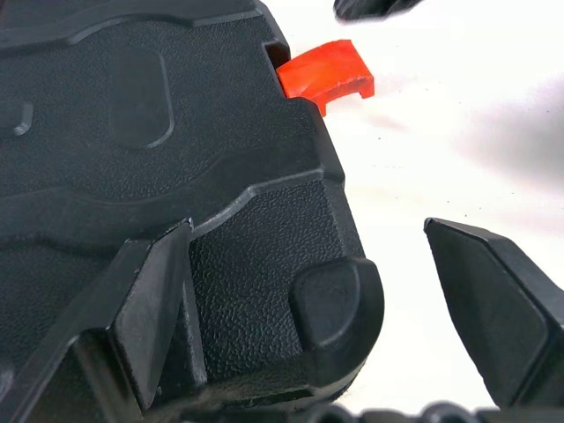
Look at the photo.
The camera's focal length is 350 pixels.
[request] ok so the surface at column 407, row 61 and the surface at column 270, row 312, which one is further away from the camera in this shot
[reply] the surface at column 407, row 61
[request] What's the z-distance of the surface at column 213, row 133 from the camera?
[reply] 13.2 cm
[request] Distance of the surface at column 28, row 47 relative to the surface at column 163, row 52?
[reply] 6.1 cm
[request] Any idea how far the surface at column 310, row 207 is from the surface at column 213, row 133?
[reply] 4.8 cm
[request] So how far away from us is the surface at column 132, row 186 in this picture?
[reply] 12.0 cm
